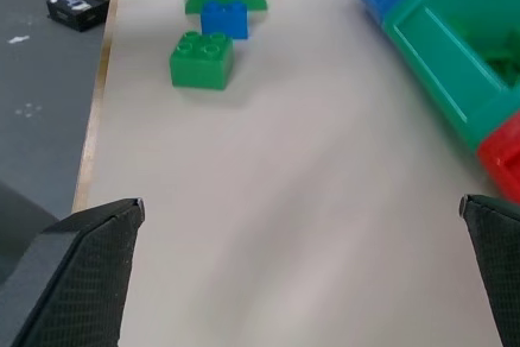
the green block at [201, 58] - width	3.6 cm.
far object the small blue block at [227, 19] vs the green block at [201, 58]	The small blue block.
the small blue block at [227, 19] → the green block at [201, 58] length	5.8 cm.
